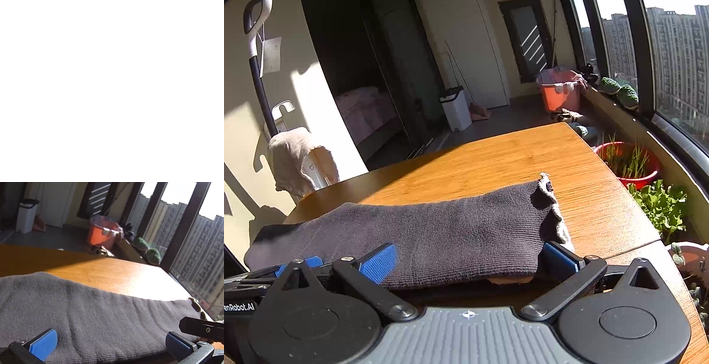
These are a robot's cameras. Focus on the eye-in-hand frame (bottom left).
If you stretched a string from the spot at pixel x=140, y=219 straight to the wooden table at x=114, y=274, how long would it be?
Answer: approx 2153 millimetres
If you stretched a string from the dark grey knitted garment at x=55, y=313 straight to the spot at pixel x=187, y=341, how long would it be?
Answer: approx 134 millimetres
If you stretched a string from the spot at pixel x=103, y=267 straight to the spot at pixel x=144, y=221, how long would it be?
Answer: approx 1782 millimetres
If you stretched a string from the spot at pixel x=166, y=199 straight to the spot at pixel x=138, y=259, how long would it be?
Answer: approx 761 millimetres
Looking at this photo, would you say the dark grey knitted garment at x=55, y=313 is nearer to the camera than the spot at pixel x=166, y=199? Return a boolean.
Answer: True
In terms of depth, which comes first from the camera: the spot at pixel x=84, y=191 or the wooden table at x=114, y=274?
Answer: The wooden table at x=114, y=274 is the nearer one.
